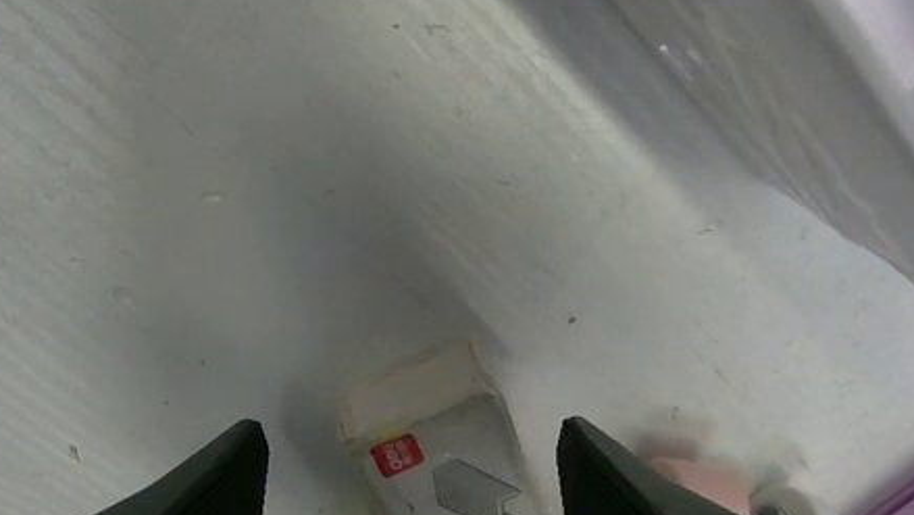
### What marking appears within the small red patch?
White lettering or characters

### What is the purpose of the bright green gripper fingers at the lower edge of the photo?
The gripper fingers at the lower edge are black, not bright green, and they serve to grasp objects.

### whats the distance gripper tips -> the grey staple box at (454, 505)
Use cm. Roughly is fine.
2

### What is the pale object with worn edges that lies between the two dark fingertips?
A small box

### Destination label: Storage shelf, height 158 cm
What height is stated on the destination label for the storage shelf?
The label states a height of 158 cm.

